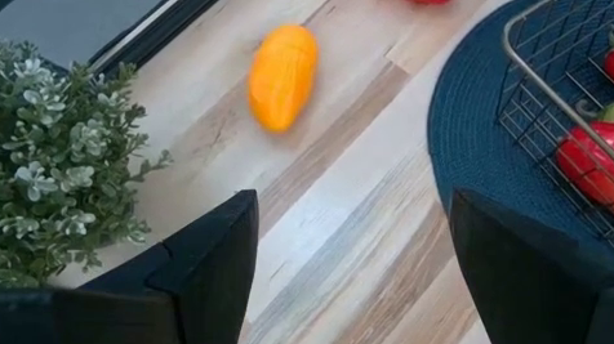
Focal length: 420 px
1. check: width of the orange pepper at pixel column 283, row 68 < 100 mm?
Yes.
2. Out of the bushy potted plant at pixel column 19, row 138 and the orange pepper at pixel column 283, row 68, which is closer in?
That's the bushy potted plant.
